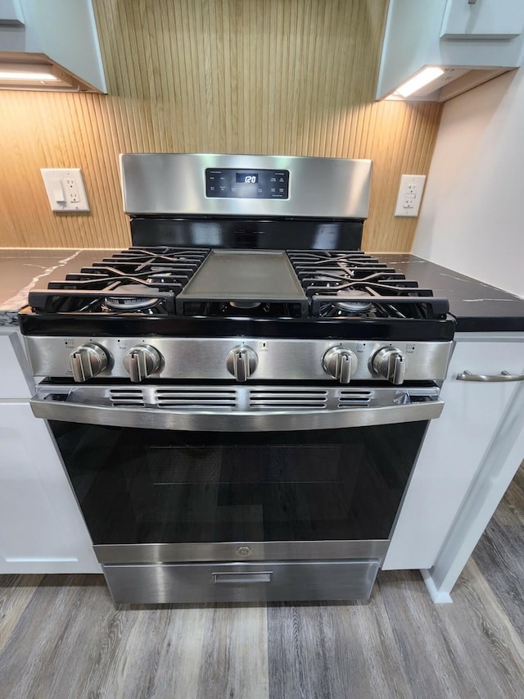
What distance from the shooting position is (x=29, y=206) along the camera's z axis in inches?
41.6

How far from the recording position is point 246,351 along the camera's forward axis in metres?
0.55

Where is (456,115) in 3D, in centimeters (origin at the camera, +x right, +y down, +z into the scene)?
(59, -71, 96)

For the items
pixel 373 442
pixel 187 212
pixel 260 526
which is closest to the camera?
pixel 373 442

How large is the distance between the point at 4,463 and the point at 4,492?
10 cm

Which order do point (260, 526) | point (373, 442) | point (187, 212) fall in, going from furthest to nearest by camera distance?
point (187, 212)
point (260, 526)
point (373, 442)

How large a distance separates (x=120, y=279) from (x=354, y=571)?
95 centimetres

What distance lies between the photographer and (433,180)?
41.9 inches

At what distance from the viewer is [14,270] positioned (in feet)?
2.72

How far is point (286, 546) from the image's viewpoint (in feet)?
2.64

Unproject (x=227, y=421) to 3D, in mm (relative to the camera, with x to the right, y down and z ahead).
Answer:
(-64, 133, 584)

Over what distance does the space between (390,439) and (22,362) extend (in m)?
0.75

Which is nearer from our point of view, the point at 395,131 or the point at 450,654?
the point at 450,654

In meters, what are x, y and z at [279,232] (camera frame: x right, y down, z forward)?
(0.06, -0.39, 1.05)

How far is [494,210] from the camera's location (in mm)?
826

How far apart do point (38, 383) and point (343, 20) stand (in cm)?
125

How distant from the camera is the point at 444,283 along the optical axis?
0.82 meters

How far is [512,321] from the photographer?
1.96 feet

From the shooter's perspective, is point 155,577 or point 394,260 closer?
point 155,577

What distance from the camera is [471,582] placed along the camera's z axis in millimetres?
1024

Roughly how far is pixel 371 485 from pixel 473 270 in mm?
659

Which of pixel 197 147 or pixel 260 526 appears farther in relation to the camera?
pixel 197 147

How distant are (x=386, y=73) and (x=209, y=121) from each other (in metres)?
0.54
